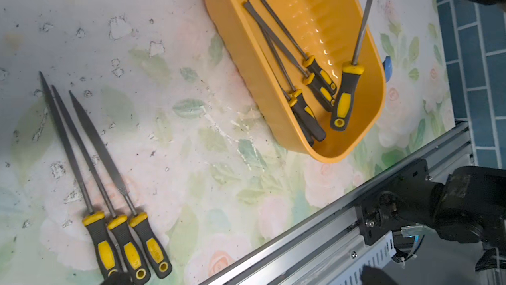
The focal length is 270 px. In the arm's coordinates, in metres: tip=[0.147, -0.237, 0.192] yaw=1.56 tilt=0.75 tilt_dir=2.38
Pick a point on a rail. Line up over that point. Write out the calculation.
Rail: pixel (246, 282)
Spot straight below the gripper: (142, 184)
Offset right in the picture: about 0.113 m
Offset up in the picture: about -0.114 m
Picture right, in the arm's axes = (cos(yaw), sin(yaw)) = (cos(1.56), sin(1.56)) = (0.011, 1.000)
Picture up, in the arm's axes = (-sin(yaw), cos(yaw)) = (-1.000, 0.011)
Move = offset right * picture right + offset up * picture up = 0.113 * (0.011, 1.000) + (-0.114) * (-1.000, 0.011) = (0.115, 0.112) m
Goal = tip + move = (0.147, -0.237) + (0.115, 0.112) = (0.262, -0.125) m
Length of the move = sqrt(0.115^2 + 0.112^2) = 0.161 m
Lined up before moving (within 0.02 m)? 0.161 >= 0.02, so no
